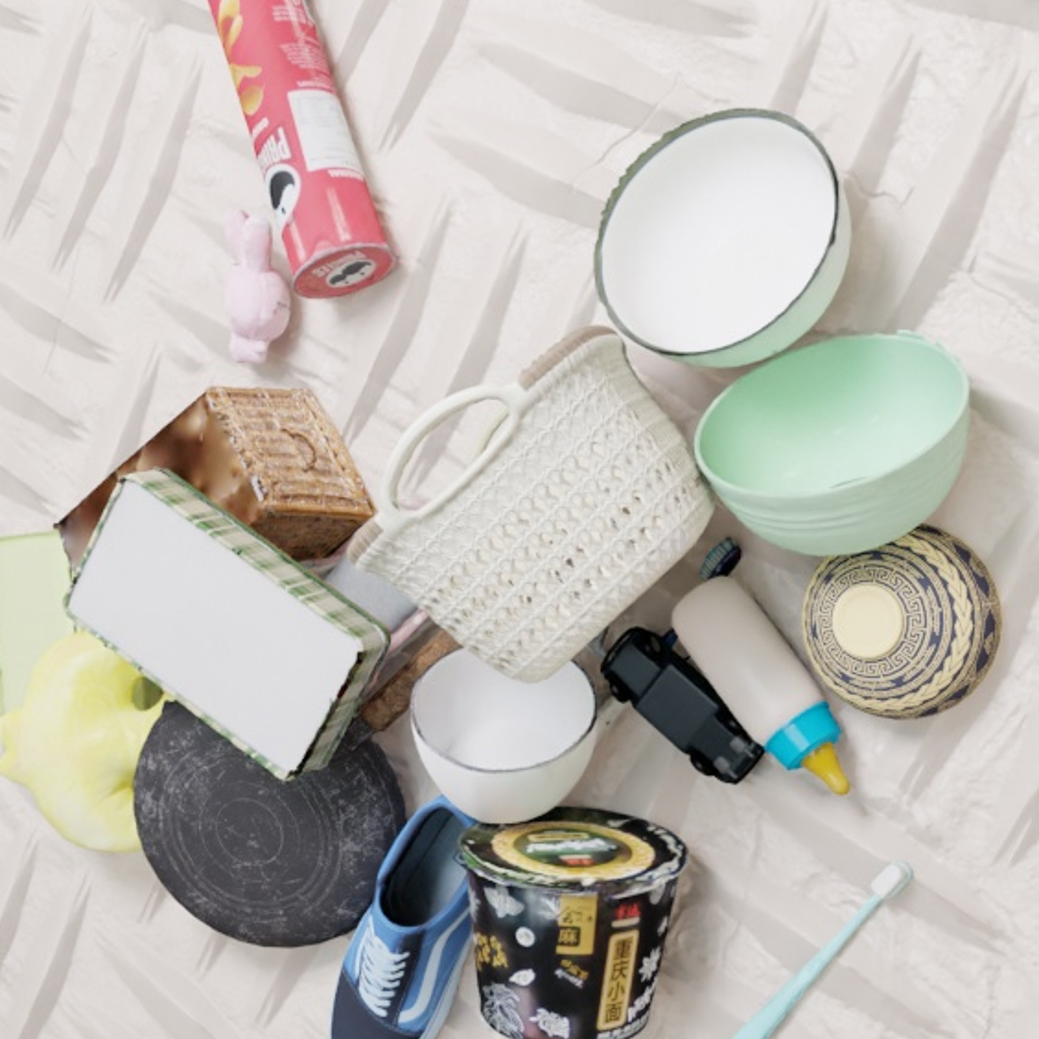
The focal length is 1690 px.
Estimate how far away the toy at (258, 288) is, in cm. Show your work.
Edges: (258, 217), (258, 363)
Real size: about 10.4 cm
Apparent size = 363 - 217 = 146 px
Distance from the camera = focal length * real size / apparent size = 1690 * 10.4 / 146 = 120.4 cm
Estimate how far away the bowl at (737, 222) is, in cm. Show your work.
Edges: (726, 109), (724, 367)
Real size: about 15.0 cm
Apparent size = sqrt((726 - 724)^2 + (367 - 109)^2) = 258 px
Distance from the camera = focal length * real size / apparent size = 1690 * 15.0 / 258 = 98.3 cm
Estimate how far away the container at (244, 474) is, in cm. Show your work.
Edges: (55, 525), (371, 515)
Real size: about 22.1 cm
Apparent size = sqrt((371 - 55)^2 + (525 - 515)^2) = 316 px
Distance from the camera = focal length * real size / apparent size = 1690 * 22.1 / 316 = 118.2 cm
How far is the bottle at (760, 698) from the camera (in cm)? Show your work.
Edges: (695, 586), (845, 794)
Real size: about 14.9 cm
Apparent size = sqrt((845 - 695)^2 + (794 - 586)^2) = 256 px
Distance from the camera = focal length * real size / apparent size = 1690 * 14.9 / 256 = 98.4 cm
